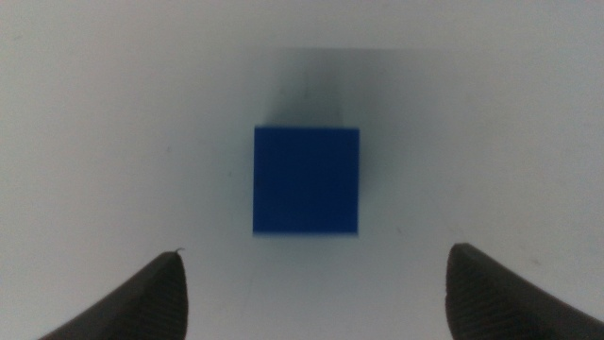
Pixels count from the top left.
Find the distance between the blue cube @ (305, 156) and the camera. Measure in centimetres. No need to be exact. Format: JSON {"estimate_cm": 21}
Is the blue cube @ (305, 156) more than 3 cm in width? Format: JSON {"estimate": true}
